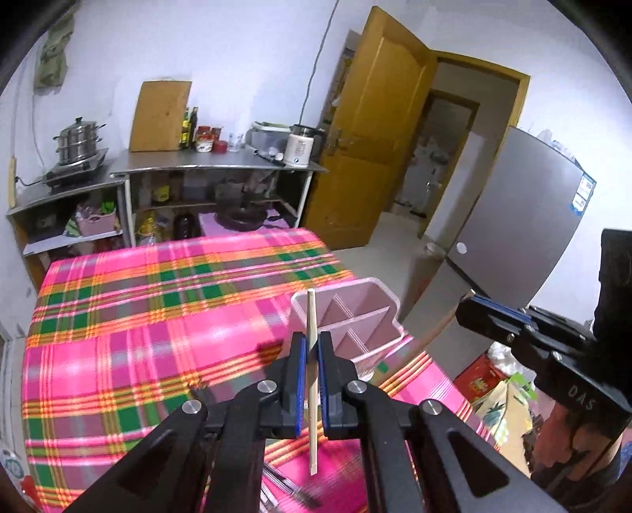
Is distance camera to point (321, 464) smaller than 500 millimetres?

yes

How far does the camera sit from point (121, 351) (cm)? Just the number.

27.9

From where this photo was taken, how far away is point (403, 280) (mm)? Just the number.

2044

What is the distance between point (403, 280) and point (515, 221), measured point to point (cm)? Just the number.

131.7

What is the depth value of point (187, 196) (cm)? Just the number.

130.7

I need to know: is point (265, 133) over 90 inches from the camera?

no

